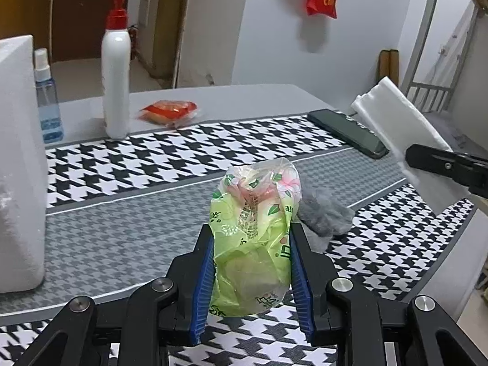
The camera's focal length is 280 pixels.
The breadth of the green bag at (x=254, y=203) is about 3.0 cm.
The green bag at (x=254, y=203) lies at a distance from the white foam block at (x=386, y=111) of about 14.2 cm.
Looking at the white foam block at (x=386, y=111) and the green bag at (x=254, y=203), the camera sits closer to the green bag.
